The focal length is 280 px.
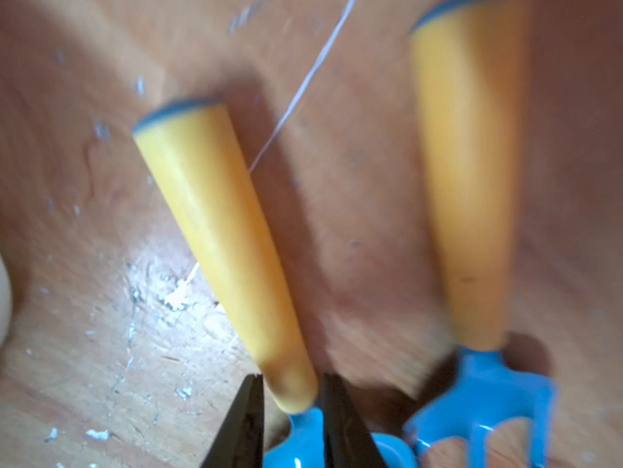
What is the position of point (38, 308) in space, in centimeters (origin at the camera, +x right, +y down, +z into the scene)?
(-10.5, 2.7, 10.3)

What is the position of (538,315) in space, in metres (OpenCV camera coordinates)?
(0.099, 0.033, 0.127)

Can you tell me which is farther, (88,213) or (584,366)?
(584,366)

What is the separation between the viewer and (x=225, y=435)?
2.68 inches

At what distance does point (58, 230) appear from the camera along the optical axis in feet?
0.312

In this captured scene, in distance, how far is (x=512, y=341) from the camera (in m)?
0.130

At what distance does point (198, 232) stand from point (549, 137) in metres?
0.125

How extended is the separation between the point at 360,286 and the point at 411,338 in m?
0.035

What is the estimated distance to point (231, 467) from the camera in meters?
0.060

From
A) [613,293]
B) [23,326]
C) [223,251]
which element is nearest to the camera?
[223,251]

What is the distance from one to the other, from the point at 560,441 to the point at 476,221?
0.484 ft

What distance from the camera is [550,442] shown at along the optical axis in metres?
0.153

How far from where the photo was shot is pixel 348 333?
0.120 meters

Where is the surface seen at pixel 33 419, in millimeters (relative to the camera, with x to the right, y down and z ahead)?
(-122, 76, 117)

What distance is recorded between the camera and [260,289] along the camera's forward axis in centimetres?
8.7

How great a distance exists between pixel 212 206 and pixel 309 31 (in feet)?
0.193

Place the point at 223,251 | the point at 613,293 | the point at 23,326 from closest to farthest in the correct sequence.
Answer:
the point at 223,251, the point at 23,326, the point at 613,293

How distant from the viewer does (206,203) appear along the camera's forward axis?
75mm

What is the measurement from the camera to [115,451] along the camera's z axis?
12.6 cm

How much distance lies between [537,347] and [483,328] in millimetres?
50

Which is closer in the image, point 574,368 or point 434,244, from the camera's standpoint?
point 434,244

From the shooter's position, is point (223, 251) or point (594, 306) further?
point (594, 306)

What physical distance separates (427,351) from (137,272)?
12.5cm
